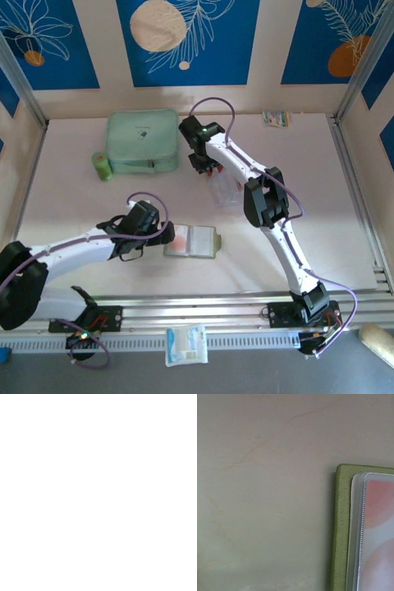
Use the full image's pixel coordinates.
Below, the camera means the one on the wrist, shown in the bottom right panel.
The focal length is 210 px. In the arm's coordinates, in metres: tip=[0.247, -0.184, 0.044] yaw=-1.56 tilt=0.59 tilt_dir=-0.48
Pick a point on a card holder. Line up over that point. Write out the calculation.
Card holder: at (386, 522)
Going straight down, the gripper lands at: (276, 537)
Offset right in the image ≈ 0.064 m
Offset up in the image ≈ 0.006 m
Image right, in the arm's axes = (cos(yaw), sin(yaw)) = (cos(-1.56), sin(-1.56)) = (0.011, -1.000)
Image up, in the arm's axes = (-sin(yaw), cos(yaw)) = (1.000, 0.011)
Move = offset right · image right + offset up · image up = 0.064 · (0.011, -1.000) + 0.006 · (1.000, 0.011) = (0.007, -0.064) m
New position = tip + move = (0.247, -0.184) + (0.007, -0.064) = (0.254, -0.248) m
Length of the move = √(0.007² + (-0.064)²) = 0.064 m
Lined up to begin with (within 0.02 m)? 0.064 ≥ 0.02, so no
